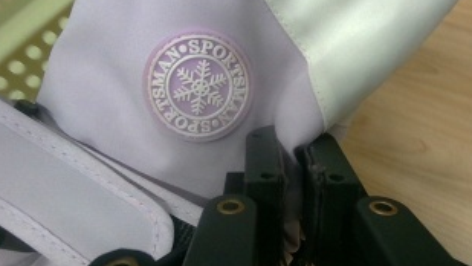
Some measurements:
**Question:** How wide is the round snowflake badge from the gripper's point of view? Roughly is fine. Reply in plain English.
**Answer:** Approximately 29 mm.

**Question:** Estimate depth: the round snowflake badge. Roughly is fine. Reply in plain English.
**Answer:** 94 mm from the camera.

